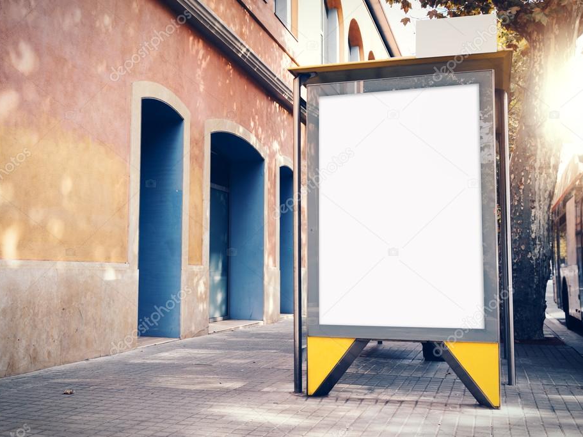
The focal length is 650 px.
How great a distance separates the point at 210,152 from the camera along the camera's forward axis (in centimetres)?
1204

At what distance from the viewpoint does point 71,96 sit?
25.8 feet

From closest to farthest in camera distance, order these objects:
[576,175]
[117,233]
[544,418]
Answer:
1. [544,418]
2. [117,233]
3. [576,175]

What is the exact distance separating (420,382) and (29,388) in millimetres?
3916

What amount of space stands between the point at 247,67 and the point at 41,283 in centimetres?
749

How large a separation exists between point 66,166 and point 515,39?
977 cm

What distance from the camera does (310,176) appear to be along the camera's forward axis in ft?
19.8

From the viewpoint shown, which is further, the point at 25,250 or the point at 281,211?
the point at 281,211

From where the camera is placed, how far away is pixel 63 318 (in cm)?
754

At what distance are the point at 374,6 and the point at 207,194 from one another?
16.2m

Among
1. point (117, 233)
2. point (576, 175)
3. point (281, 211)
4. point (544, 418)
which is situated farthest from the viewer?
point (281, 211)

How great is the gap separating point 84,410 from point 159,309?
516 cm

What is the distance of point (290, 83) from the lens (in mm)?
16659

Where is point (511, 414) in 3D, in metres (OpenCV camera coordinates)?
(1.78, 1.59, 5.28)

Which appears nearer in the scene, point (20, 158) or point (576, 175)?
point (20, 158)

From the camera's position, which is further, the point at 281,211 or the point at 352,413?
the point at 281,211

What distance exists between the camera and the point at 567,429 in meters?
4.83

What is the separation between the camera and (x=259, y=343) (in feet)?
34.0

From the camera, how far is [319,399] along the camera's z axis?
5.88m

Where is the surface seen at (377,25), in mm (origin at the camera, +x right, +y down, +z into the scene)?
(3584, -8001, 26909)

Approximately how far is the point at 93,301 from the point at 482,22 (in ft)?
18.3

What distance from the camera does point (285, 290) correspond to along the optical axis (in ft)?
56.7

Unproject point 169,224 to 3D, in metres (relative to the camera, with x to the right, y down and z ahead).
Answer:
(-2.00, 0.10, 10.52)
